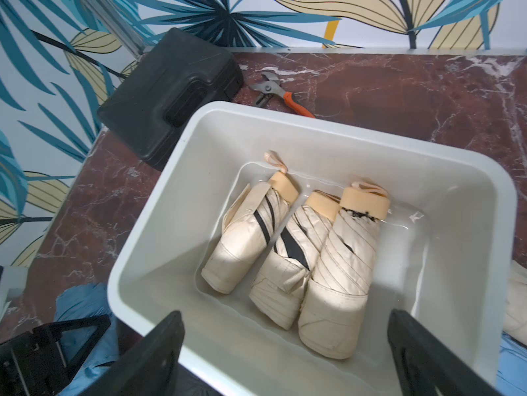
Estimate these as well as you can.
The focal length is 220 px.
What vertical direction in the picture is the off-white storage box at (447, 231) from the black case at (188, 73), up or down?
down
which direction in depth does the off-white storage box at (447, 231) travel to get to the black case at (188, 73): farther from the camera or closer to it?
farther
Keeping the black case at (188, 73) where it is, which way must the off-white storage box at (447, 231) be moved to reach it, right or left?
left
